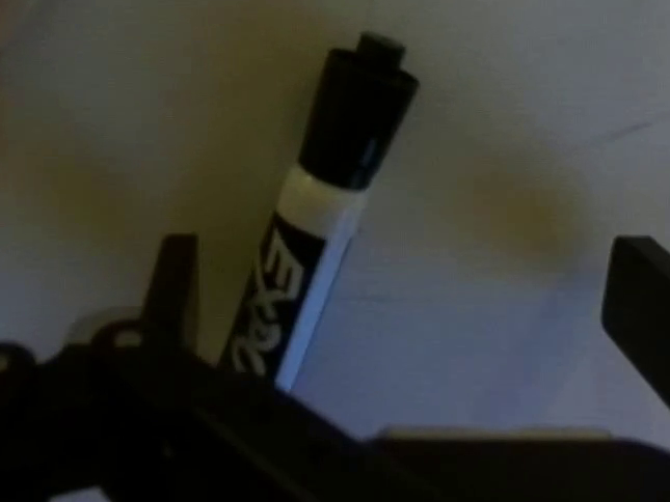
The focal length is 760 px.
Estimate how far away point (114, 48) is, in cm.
15.9
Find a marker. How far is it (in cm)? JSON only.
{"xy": [366, 89], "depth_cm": 14.9}
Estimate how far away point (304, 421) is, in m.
0.088
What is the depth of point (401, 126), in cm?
16.3
